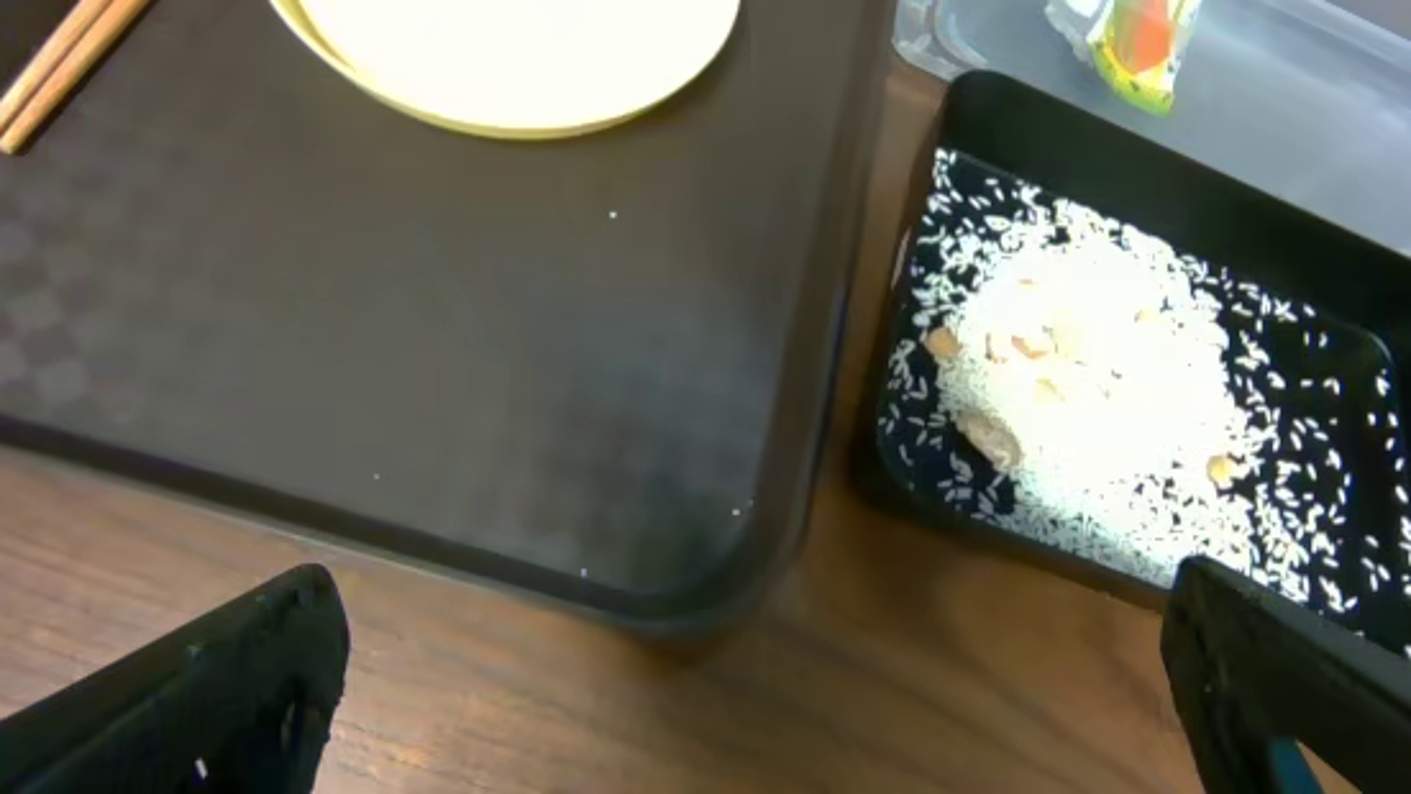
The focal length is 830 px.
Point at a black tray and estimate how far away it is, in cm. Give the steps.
Pixel: (457, 347)
Edge pixels: (46, 128), (849, 263)
Apparent size = √((849 − 46)² + (263 − 128)²) = 814 px
Actual size ≈ 27.8 cm
Depth = focal length × actual size / apparent size = 830 × 27.8 / 814 = 28.3 cm
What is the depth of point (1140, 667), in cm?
29.6
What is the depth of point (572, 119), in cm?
31.3
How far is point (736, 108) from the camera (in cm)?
34.4
